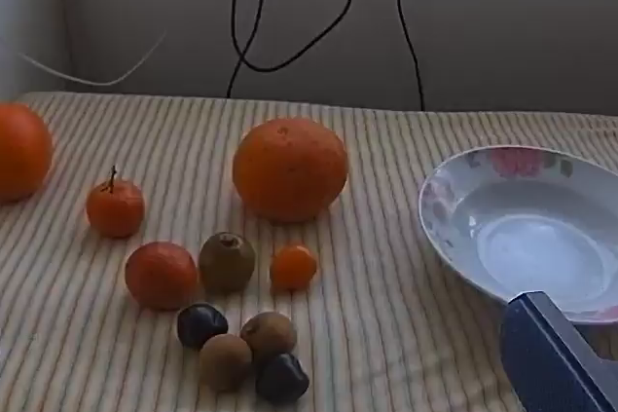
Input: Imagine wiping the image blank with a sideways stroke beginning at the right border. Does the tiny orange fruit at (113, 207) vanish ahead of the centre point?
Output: No
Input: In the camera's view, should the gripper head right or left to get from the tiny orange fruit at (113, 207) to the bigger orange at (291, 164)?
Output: Right
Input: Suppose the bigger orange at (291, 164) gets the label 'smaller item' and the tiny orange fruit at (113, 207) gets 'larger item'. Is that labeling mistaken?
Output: Yes
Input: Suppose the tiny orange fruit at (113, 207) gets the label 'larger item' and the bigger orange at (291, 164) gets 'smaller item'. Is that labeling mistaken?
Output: Yes
